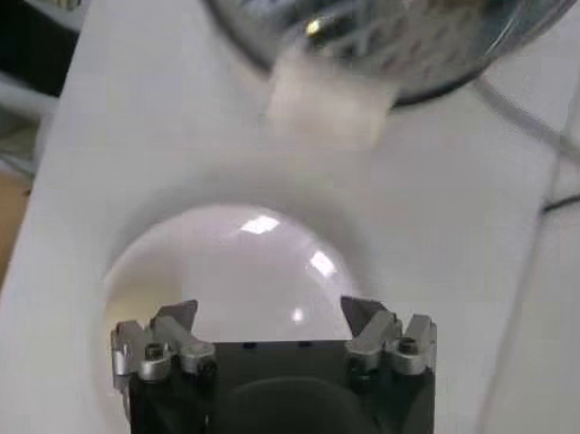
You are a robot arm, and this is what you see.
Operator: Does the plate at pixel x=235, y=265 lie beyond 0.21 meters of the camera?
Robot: yes
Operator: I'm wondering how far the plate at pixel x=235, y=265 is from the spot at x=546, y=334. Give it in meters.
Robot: about 0.379 meters
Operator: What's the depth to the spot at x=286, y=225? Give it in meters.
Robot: about 0.441 meters
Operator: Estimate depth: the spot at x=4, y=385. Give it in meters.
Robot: about 0.413 meters
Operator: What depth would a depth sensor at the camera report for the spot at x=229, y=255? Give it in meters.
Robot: about 0.440 meters
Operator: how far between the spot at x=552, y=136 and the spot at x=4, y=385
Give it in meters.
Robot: about 0.707 meters
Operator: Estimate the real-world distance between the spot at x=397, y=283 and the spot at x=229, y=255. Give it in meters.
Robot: about 0.199 meters
